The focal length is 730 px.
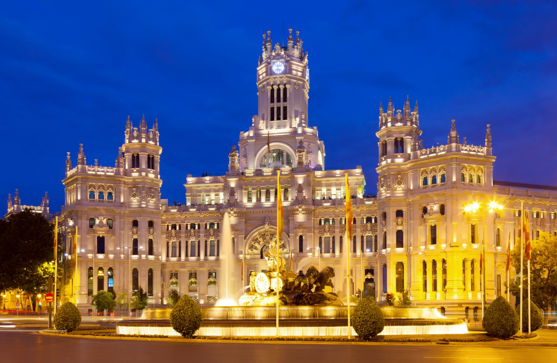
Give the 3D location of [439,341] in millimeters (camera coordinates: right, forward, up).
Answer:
(9033, 40594, -8960)

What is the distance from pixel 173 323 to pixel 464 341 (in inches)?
663

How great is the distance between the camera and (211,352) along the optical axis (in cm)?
3422

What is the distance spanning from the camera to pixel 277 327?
4294cm

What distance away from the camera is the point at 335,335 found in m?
43.8

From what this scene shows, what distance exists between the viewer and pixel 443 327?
46906 mm

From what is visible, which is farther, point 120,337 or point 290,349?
point 120,337

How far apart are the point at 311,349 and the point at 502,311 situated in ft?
48.4

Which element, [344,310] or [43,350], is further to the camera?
[344,310]

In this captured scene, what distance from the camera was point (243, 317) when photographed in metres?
49.4

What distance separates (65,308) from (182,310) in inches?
509

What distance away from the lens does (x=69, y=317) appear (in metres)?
51.1

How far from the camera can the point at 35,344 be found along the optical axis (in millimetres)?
39969

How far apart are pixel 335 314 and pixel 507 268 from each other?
20.4 meters

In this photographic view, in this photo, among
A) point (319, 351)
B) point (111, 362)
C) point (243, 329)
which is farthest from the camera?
point (243, 329)

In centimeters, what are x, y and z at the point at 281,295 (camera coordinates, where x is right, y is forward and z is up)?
(21, 5391, -848)

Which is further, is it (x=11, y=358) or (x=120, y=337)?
(x=120, y=337)

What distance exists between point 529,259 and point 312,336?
17.8 m

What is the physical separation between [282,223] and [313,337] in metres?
9.26

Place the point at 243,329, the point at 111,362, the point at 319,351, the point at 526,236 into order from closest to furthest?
1. the point at 111,362
2. the point at 319,351
3. the point at 243,329
4. the point at 526,236

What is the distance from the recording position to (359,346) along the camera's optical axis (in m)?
38.6

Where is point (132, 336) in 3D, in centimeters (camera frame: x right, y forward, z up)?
(-913, 4528, -965)

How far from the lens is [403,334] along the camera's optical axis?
45.2 metres
